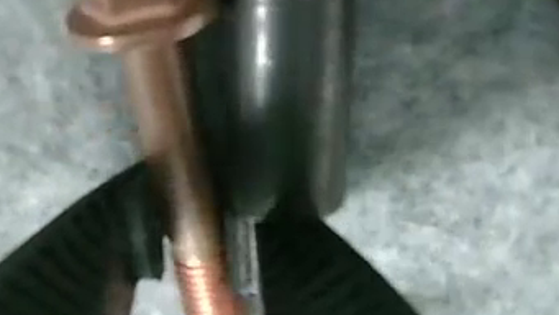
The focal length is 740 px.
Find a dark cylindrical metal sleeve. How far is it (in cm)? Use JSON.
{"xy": [290, 13], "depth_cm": 9.1}
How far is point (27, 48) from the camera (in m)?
0.10
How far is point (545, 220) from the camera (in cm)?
11.1
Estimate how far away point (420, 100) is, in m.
0.10
